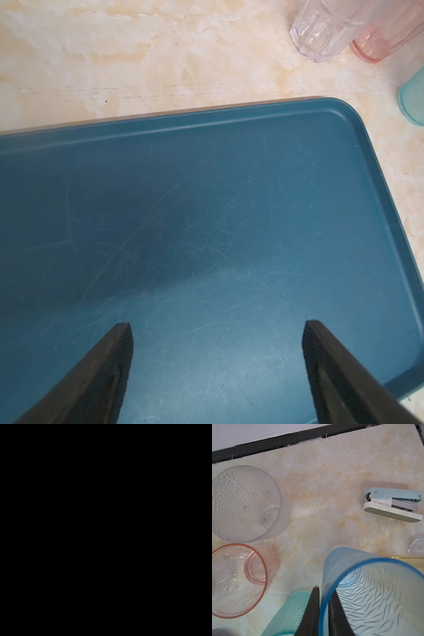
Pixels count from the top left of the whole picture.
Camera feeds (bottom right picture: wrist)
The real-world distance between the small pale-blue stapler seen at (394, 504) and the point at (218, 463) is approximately 334 millimetres.
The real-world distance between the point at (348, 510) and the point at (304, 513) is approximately 83 millimetres.
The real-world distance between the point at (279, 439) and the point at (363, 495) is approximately 210 millimetres.
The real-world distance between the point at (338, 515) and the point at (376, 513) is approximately 72 millimetres.
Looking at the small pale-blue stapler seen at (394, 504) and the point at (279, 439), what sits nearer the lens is the small pale-blue stapler seen at (394, 504).
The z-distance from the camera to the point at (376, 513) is 221 millimetres.
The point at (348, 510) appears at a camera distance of 226 millimetres.
